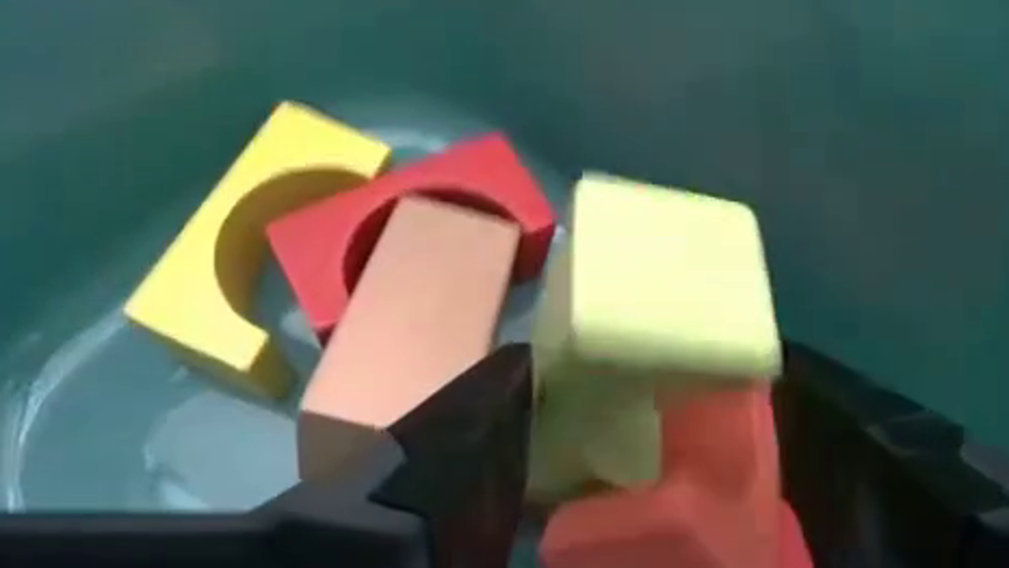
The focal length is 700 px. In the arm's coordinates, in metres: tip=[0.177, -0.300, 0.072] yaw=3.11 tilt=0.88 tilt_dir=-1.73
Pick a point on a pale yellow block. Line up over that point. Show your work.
Pale yellow block: pixel (646, 298)
Spot straight below the gripper: (656, 366)
Error right in the picture ≈ -0.005 m
Error up in the picture ≈ 0.005 m
Picture right, in the arm's axes = (cos(yaw), sin(yaw)) = (cos(3.11), sin(3.11)) = (-1.000, 0.032)
Picture up, in the arm's axes = (-sin(yaw), cos(yaw)) = (-0.032, -1.000)
Move = error right * picture right + error up * picture up = -0.005 * (-1.000, 0.032) + 0.005 * (-0.032, -1.000) = (0.005, -0.005) m
Target = tip + move = (0.177, -0.300) + (0.005, -0.005) = (0.182, -0.305) m
Distance to move = sqrt(0.005^2 + (-0.005)^2) = 0.007 m
Lined up before the move (within 0.02 m)? 0.007 < 0.02, so yes
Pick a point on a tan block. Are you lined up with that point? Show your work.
Tan block: pixel (399, 324)
Spot straight below the gripper: (656, 366)
Error right in the picture ≈ -0.044 m
Error up in the picture ≈ 0.017 m
Picture right, in the arm's axes = (cos(yaw), sin(yaw)) = (cos(3.11), sin(3.11)) = (-1.000, 0.032)
Picture up, in the arm's axes = (-sin(yaw), cos(yaw)) = (-0.032, -1.000)
Move = error right * picture right + error up * picture up = -0.044 * (-1.000, 0.032) + 0.017 * (-0.032, -1.000) = (0.043, -0.018) m
Target = tip + move = (0.177, -0.300) + (0.043, -0.018) = (0.220, -0.318) m
Distance to move = sqrt(0.043^2 + (-0.018)^2) = 0.047 m
Lined up (within 0.02 m)? 0.047 >= 0.02, so no
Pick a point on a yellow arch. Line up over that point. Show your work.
Yellow arch: pixel (245, 256)
Spot straight below the gripper: (656, 366)
Error right in the picture ≈ -0.084 m
Error up in the picture ≈ 0.041 m
Picture right, in the arm's axes = (cos(yaw), sin(yaw)) = (cos(3.11), sin(3.11)) = (-1.000, 0.032)
Picture up, in the arm's axes = (-sin(yaw), cos(yaw)) = (-0.032, -1.000)
Move = error right * picture right + error up * picture up = -0.084 * (-1.000, 0.032) + 0.041 * (-0.032, -1.000) = (0.083, -0.044) m
Target = tip + move = (0.177, -0.300) + (0.083, -0.044) = (0.260, -0.344) m
Distance to move = sqrt(0.083^2 + (-0.044)^2) = 0.094 m
Lined up before the move (within 0.02 m)? 0.094 >= 0.02, so no
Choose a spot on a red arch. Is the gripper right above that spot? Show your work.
Red arch: pixel (466, 200)
Spot straight below the gripper: (656, 366)
Error right in the picture ≈ -0.034 m
Error up in the picture ≈ 0.053 m
Picture right, in the arm's axes = (cos(yaw), sin(yaw)) = (cos(3.11), sin(3.11)) = (-1.000, 0.032)
Picture up, in the arm's axes = (-sin(yaw), cos(yaw)) = (-0.032, -1.000)
Move = error right * picture right + error up * picture up = -0.034 * (-1.000, 0.032) + 0.053 * (-0.032, -1.000) = (0.032, -0.054) m
Target = tip + move = (0.177, -0.300) + (0.032, -0.054) = (0.209, -0.354) m
Distance to move = sqrt(0.032^2 + (-0.054)^2) = 0.063 m
Lined up (within 0.02 m)? 0.063 >= 0.02, so no
